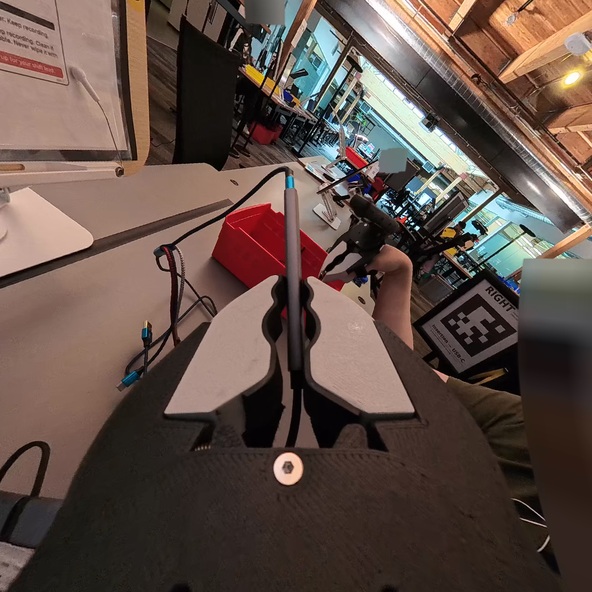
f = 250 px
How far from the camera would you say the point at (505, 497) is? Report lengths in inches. 2in, roughly.
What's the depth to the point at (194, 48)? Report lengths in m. Close to 0.75m.
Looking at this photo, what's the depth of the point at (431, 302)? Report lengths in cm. The camera is 432cm from the point at (431, 302).
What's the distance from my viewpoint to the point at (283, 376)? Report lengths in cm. 44cm from the camera.
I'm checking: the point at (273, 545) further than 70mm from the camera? No.
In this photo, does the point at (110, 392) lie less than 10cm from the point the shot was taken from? No.
